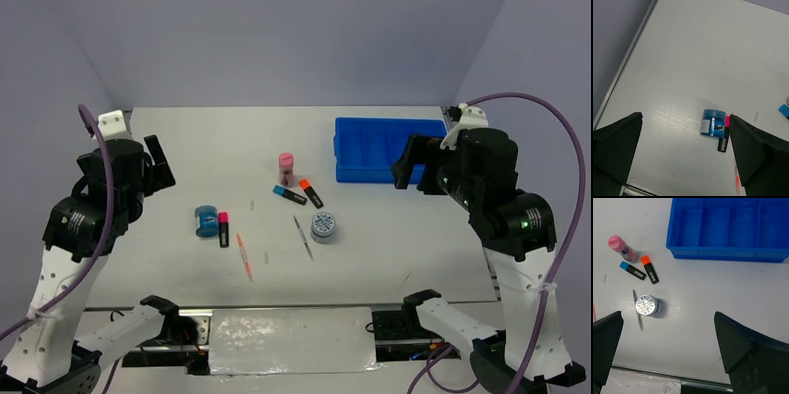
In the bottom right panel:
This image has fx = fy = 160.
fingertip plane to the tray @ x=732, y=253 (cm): 30.1
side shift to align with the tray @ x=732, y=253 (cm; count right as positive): 16.9
